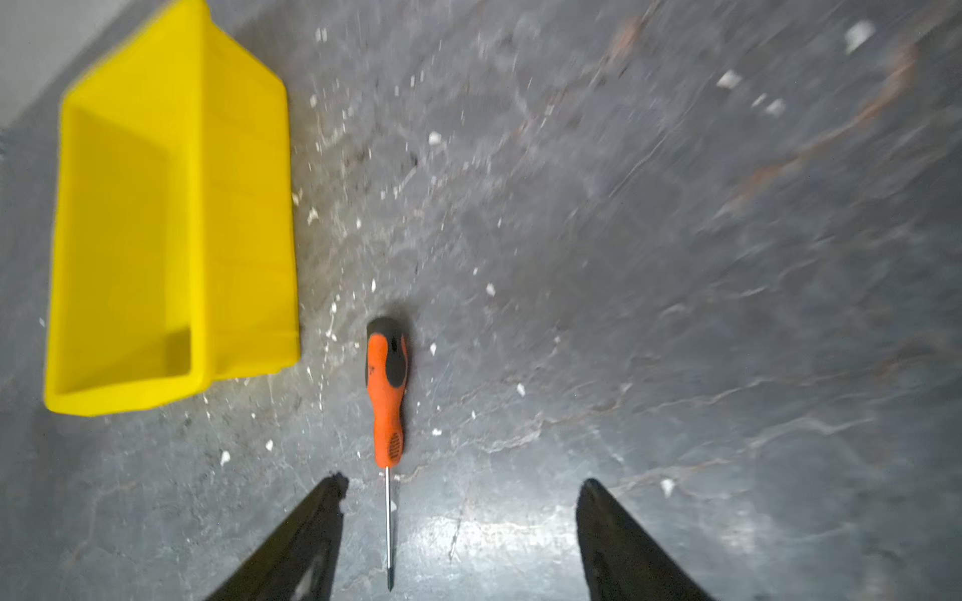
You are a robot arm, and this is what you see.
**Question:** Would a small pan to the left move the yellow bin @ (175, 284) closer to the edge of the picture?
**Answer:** No

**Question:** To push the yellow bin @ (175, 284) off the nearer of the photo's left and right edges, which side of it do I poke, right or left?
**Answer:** Right

